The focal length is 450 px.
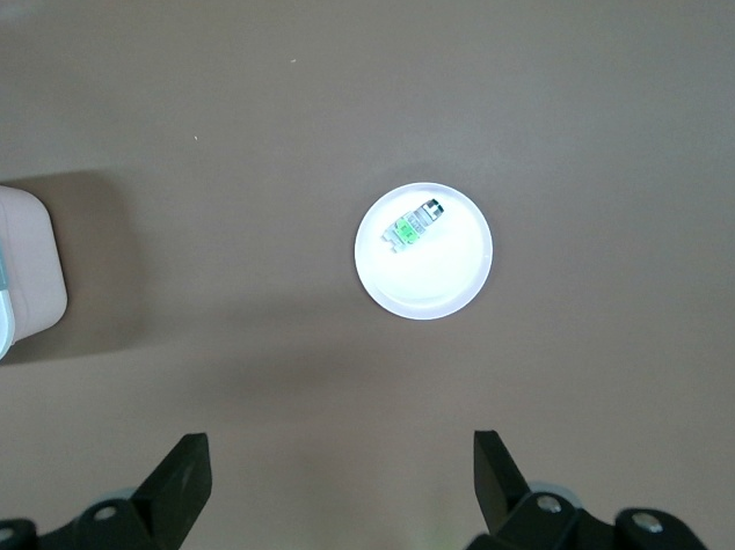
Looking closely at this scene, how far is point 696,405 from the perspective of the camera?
2.078 ft

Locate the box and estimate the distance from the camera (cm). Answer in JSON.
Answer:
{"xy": [27, 265], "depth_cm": 55.4}

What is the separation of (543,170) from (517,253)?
115 mm

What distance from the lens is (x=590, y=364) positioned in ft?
2.069

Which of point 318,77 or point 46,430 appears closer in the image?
point 318,77

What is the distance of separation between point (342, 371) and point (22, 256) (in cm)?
43.0

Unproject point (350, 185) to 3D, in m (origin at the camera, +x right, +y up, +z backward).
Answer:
(-0.023, 0.121, -0.610)

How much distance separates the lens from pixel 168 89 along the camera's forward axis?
0.601 m

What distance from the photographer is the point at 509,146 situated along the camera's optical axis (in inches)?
23.49

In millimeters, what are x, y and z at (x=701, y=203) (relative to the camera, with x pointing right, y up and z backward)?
(453, 97, -598)

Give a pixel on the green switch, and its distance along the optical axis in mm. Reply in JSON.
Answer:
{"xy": [410, 226], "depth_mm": 586}

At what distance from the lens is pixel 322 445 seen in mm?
658

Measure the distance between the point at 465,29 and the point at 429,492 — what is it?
0.651 metres

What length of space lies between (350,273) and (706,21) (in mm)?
564

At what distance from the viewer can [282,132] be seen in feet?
1.981

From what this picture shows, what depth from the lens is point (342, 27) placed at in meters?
0.584

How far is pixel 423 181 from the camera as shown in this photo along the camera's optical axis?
0.606 metres

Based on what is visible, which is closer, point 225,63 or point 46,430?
point 225,63
